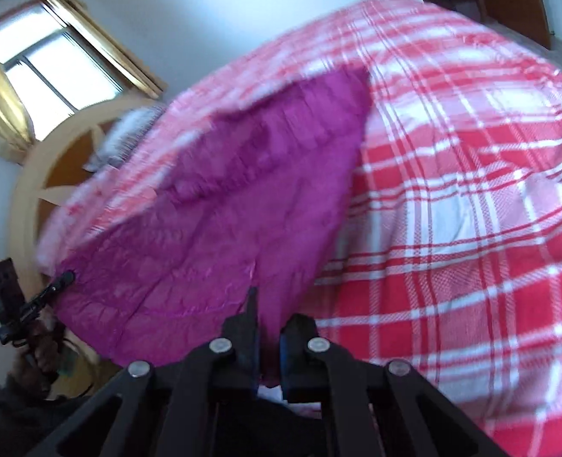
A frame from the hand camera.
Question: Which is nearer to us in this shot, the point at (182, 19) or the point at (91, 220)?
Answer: The point at (91, 220).

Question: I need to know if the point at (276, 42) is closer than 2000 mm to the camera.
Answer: Yes.

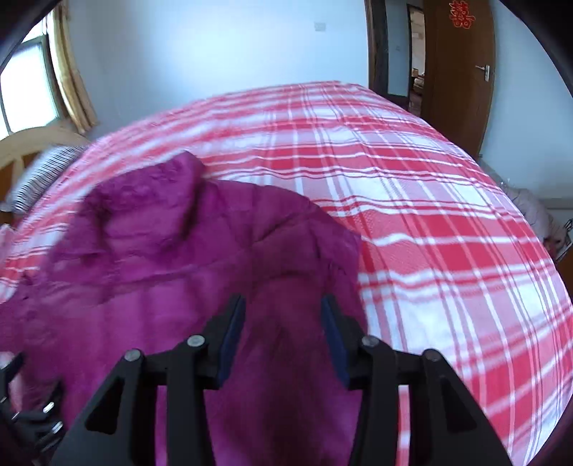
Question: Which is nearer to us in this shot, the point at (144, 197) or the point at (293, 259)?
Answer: The point at (293, 259).

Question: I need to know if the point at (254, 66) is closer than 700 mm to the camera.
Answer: No.

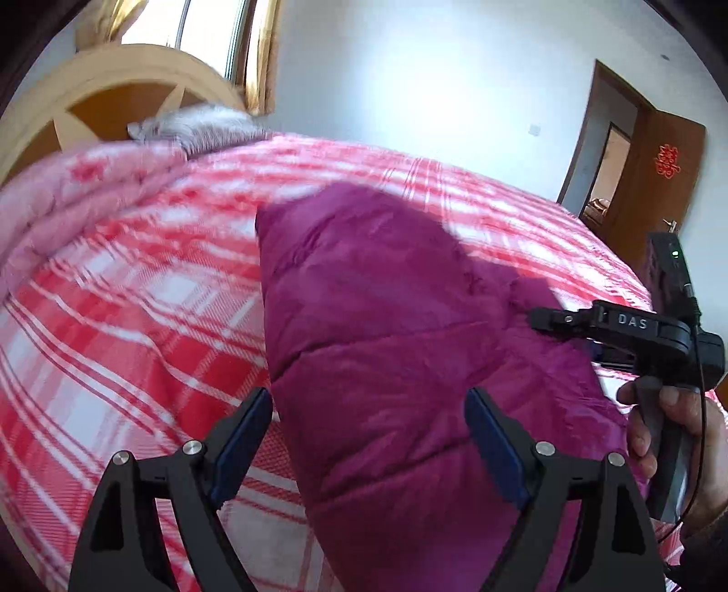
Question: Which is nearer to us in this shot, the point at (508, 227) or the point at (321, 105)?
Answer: The point at (508, 227).

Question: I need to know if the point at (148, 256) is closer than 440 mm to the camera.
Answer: Yes.

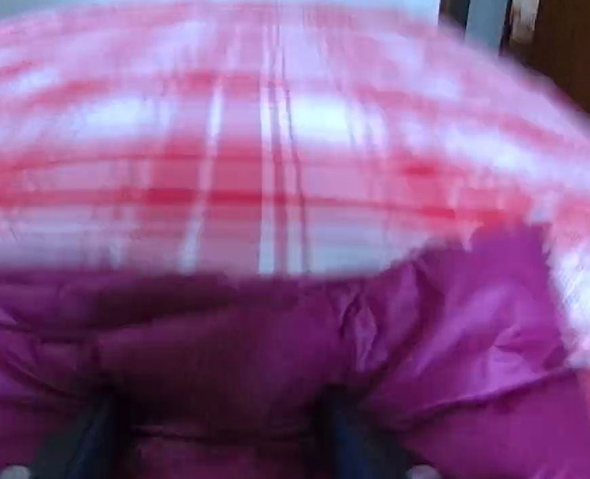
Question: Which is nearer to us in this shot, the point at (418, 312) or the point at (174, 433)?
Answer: The point at (174, 433).

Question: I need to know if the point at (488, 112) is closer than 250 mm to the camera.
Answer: No.

